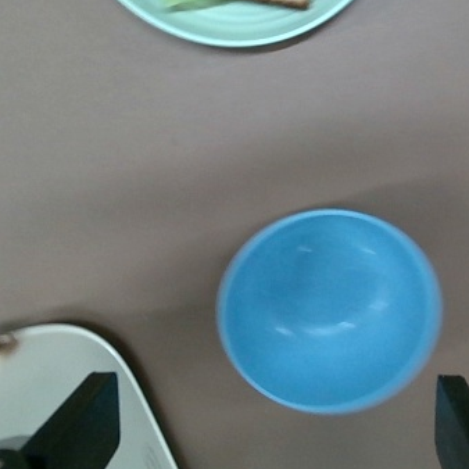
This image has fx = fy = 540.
For the bowl at pixel (329, 303), what's the left/right correction for the gripper? Reply in plain English.
2.1 cm right, approximately.

Tell me the along-axis distance from the gripper's tips to the bowl at pixel (329, 303). Reply in plain English.
Approximately 20.6 cm.

